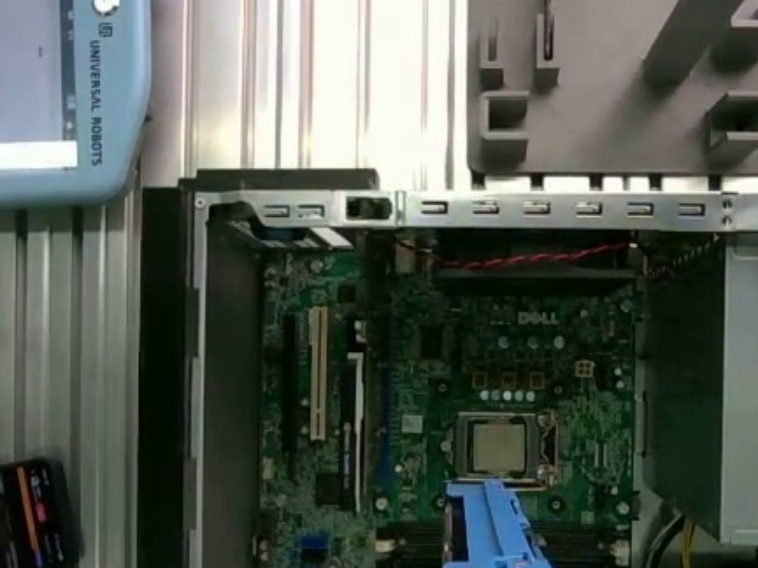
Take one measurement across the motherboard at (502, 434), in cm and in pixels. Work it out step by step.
Real span ≈ 24.2 cm
Edges: (264, 430), (636, 437)
Span in the image = √((636 - 264)² + (437 - 430)²) = 372 px
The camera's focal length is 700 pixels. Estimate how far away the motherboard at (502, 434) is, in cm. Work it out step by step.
Distance from the camera = focal length × real span / span in the image = 700 × 24.2 / 372 = 45.5 cm
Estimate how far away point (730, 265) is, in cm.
30.7
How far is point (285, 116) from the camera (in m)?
0.471
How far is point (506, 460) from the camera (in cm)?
44.5
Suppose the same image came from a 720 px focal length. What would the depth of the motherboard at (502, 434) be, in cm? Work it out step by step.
Distance from the camera = focal length × real span / span in the image = 720 × 24.2 / 372 = 46.8 cm
